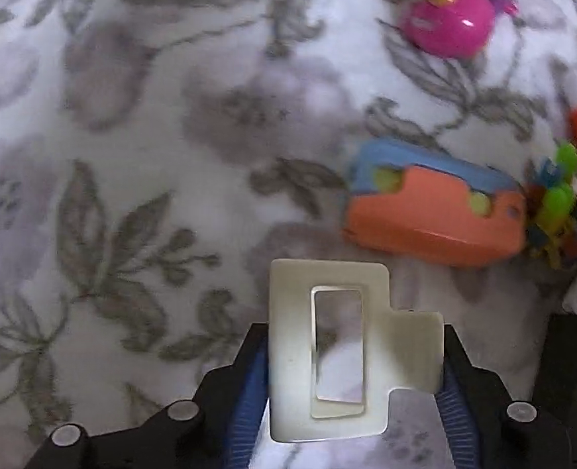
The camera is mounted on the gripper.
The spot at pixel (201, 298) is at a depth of 15 cm.
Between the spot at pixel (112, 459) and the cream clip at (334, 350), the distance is 9 cm.
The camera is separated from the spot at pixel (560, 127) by 17 cm.
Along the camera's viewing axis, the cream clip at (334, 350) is 15 cm out.
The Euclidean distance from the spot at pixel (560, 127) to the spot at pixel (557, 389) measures 13 cm.
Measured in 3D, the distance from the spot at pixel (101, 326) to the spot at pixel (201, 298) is 4 cm.
